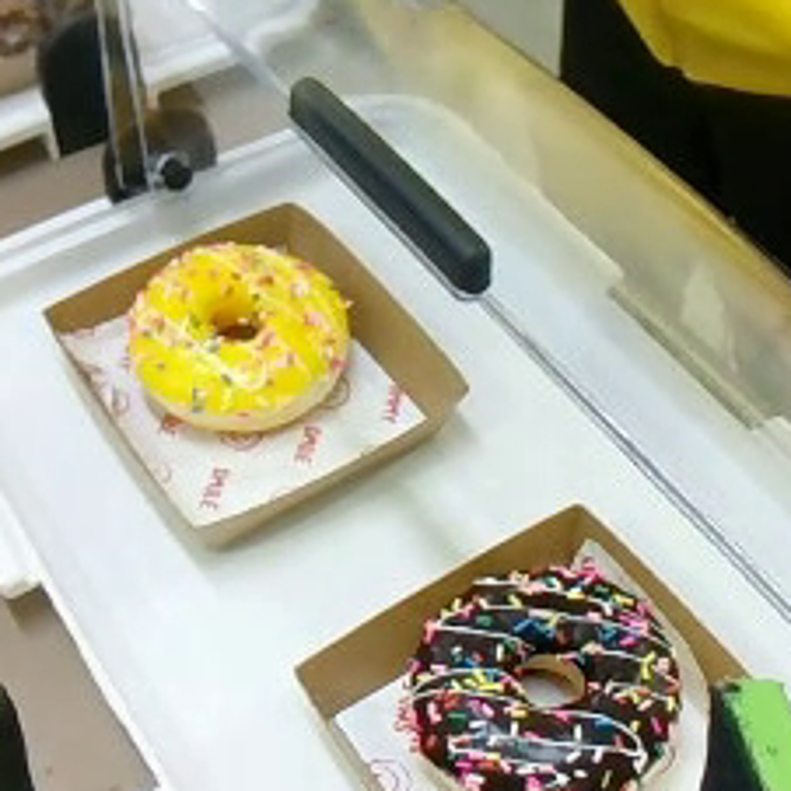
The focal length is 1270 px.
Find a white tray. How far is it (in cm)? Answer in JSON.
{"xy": [190, 638], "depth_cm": 46.0}
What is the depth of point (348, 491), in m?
0.508
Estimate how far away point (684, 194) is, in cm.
42.9
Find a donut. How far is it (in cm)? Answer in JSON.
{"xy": [519, 754], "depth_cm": 40.1}
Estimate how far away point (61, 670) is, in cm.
45.2
